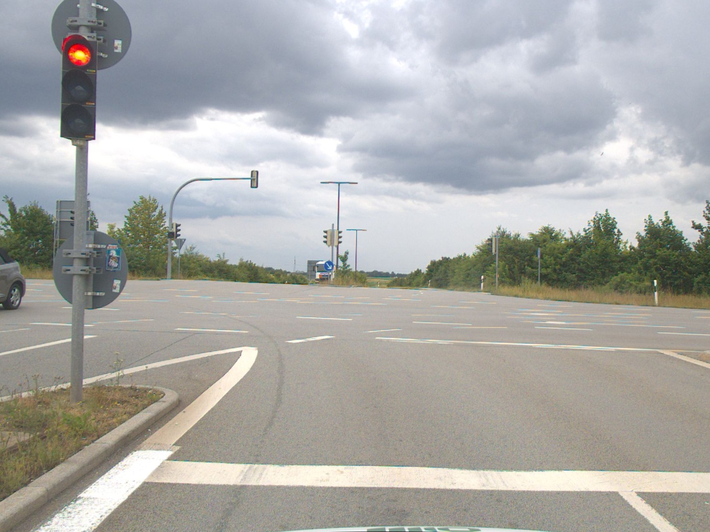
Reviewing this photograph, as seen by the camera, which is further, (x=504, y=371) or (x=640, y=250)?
(x=640, y=250)

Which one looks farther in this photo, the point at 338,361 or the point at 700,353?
the point at 700,353

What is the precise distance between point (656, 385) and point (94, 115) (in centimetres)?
745

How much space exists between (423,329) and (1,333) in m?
8.38

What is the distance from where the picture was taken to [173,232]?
1736 inches

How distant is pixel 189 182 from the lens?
44.3 meters

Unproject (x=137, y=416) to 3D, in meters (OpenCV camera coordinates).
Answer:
(-1.97, 1.30, 6.59)

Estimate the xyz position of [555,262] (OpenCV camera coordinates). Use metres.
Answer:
(13.47, -0.22, 47.49)

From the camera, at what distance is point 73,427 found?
5.77 meters

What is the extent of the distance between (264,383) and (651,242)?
4020 centimetres

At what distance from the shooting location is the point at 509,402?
26.1 ft

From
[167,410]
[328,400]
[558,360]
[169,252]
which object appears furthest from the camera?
[169,252]

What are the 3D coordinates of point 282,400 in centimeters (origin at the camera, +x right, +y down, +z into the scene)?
(-78, 140, 784)

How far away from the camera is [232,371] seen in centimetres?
965

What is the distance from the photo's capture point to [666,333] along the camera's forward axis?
55.1 feet

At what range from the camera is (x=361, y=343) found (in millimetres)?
12998

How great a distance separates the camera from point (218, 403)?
24.8 feet

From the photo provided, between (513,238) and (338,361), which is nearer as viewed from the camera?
(338,361)

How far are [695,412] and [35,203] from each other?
45806mm

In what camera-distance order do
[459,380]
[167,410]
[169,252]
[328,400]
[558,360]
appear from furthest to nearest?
[169,252] > [558,360] > [459,380] > [328,400] > [167,410]

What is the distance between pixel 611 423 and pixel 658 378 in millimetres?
3402

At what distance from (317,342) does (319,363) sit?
2.61 metres

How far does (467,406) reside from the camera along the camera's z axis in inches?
305
